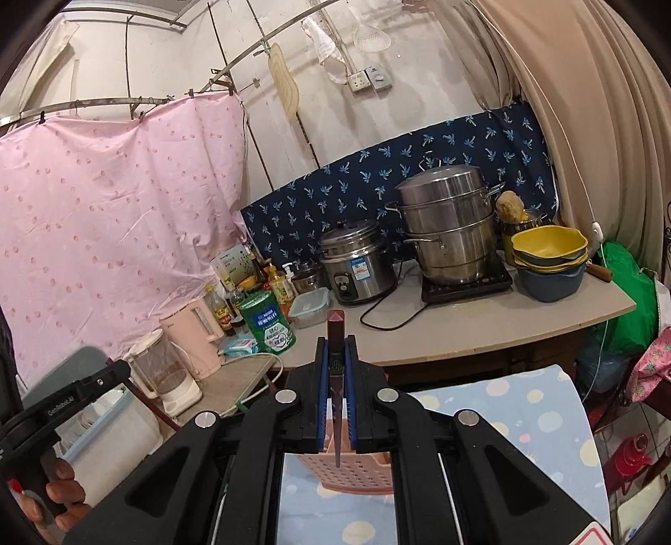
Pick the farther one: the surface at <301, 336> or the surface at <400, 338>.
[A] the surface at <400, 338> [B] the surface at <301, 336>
[B] the surface at <301, 336>
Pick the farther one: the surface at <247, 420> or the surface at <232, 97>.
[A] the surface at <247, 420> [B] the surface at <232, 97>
[B] the surface at <232, 97>
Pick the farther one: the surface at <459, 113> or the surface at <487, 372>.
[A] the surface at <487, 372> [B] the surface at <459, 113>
[B] the surface at <459, 113>
